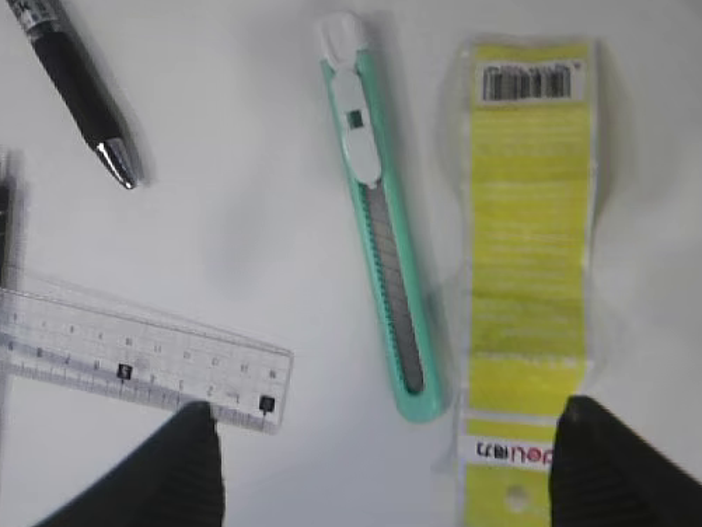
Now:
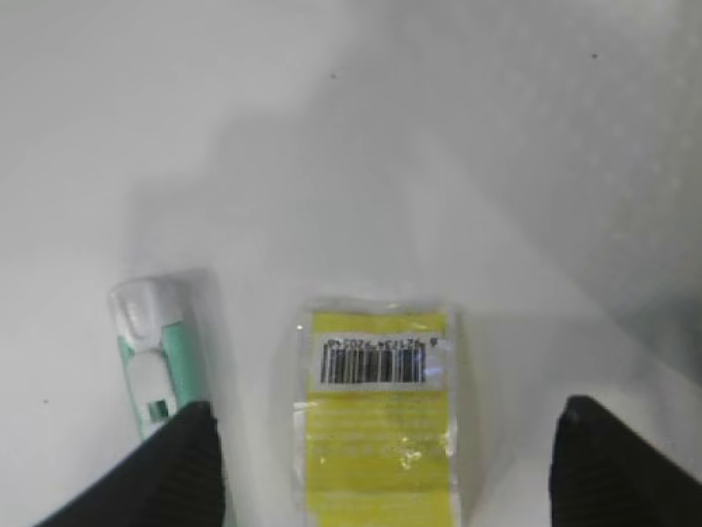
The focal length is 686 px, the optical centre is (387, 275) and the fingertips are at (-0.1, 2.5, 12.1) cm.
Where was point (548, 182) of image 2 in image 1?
out of view
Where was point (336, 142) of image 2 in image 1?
out of view
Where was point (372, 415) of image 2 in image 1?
[525, 123]
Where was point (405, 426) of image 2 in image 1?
[552, 131]
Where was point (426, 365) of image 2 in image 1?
[571, 83]
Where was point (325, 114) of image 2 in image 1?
out of view
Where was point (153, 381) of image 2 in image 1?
[350, 95]
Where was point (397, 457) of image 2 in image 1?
[545, 155]
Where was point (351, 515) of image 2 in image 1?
[506, 200]
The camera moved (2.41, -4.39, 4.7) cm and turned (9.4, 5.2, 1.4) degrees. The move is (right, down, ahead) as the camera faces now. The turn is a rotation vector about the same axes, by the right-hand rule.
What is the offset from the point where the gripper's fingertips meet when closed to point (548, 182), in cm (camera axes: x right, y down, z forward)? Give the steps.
In image 1: out of view, so can't triangulate
Depth ≈ 17.0 cm
Right of the camera = (x - centre x) × depth / focal length = (548 - 387) × 17.0 / 686 = 4.0 cm
Down from the camera = (y - centre y) × depth / focal length = (182 - 275) × 17.0 / 686 = -2.3 cm
Offset = (right, down, depth) - fingertips = (4.0, -2.3, 17.0) - (-0.1, 2.5, 12.1) = (4.1, -4.8, 4.9) cm
If I closed now, would that point be between the fingertips? no
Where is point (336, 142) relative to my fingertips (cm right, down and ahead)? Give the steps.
In image 1: out of view, so can't triangulate
Depth ≈ 17.3 cm
Right of the camera = (x - centre x) × depth / focal length = (336 - 387) × 17.3 / 686 = -1.3 cm
Down from the camera = (y - centre y) × depth / focal length = (142 - 275) × 17.3 / 686 = -3.4 cm
Offset = (right, down, depth) - fingertips = (-1.3, -3.4, 17.3) - (-0.1, 2.5, 12.1) = (-1.2, -5.9, 5.2) cm
If I closed now, would that point be between the fingertips? no
